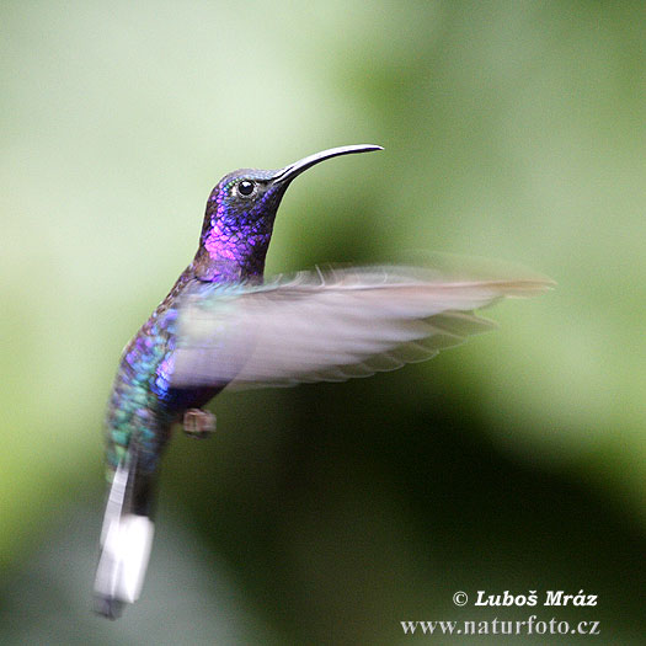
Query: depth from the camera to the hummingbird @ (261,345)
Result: 30.2cm
